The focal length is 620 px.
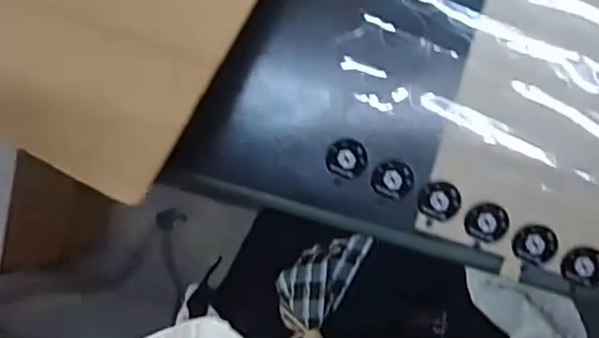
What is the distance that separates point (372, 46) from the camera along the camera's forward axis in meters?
0.358

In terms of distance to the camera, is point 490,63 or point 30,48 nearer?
point 30,48

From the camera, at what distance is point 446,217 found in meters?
0.356

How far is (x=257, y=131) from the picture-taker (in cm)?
37.0

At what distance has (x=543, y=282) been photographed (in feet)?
1.162

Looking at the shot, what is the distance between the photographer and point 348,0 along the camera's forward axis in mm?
358

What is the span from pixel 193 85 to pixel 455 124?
0.149 m

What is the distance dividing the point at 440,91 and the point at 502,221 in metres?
0.082

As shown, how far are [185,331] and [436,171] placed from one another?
169 millimetres

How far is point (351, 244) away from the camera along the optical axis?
1.566 ft

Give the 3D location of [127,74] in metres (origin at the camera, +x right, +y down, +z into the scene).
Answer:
(-0.092, -0.050, 0.331)

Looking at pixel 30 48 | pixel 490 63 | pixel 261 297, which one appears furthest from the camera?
pixel 261 297

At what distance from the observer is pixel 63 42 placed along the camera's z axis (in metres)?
0.309

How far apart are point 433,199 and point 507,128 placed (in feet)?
0.187

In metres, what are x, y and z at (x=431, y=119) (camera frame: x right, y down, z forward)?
(0.075, -0.028, 0.353)

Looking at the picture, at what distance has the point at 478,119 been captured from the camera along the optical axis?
0.353 meters

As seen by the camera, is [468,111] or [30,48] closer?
[30,48]

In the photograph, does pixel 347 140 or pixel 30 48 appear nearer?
pixel 30 48

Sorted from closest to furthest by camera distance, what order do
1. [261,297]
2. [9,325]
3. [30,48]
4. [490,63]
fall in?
[30,48] → [490,63] → [261,297] → [9,325]

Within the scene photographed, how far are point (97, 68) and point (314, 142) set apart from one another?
0.127 metres

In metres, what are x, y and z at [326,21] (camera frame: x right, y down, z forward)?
(0.015, -0.086, 0.362)

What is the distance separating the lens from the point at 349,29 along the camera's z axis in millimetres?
359

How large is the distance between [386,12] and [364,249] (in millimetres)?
193
